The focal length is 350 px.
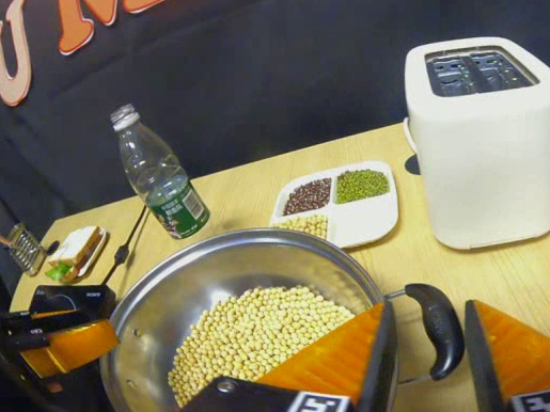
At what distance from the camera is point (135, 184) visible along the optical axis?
0.337 m

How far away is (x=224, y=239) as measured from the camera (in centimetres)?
29.3

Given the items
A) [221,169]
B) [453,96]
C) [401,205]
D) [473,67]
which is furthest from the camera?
[221,169]

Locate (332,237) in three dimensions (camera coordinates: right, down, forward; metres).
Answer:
(0.055, 0.035, 0.328)

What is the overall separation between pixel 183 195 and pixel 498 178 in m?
0.294

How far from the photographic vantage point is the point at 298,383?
94 mm

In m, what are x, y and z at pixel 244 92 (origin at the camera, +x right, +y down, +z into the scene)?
(-0.062, -0.205, 0.541)

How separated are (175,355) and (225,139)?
1.457ft

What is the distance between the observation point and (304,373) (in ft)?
0.324

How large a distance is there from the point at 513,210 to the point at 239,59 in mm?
468

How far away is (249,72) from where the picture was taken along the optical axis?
0.517 m

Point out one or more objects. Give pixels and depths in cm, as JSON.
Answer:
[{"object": "white divided dish", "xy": [354, 219], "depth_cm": 33.4}]

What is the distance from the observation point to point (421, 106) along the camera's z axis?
19.5 centimetres

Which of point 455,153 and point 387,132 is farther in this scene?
point 387,132

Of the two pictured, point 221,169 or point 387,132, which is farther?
point 221,169

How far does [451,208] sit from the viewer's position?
8.95 inches

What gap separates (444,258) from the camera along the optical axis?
260mm

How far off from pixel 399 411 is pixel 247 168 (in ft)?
1.509
